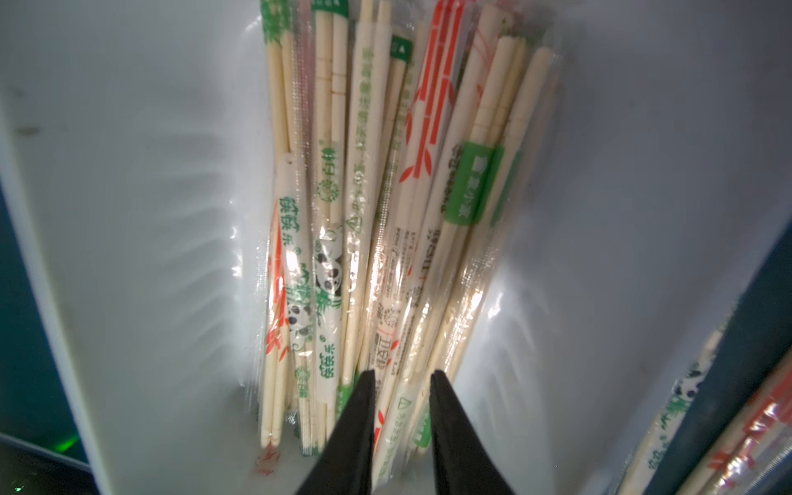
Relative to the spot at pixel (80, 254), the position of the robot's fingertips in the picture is lower.
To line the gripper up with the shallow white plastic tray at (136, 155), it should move 4 in to the left and 3 in up.
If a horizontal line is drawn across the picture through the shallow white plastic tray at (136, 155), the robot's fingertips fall below it.
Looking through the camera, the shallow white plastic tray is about 4 in away.
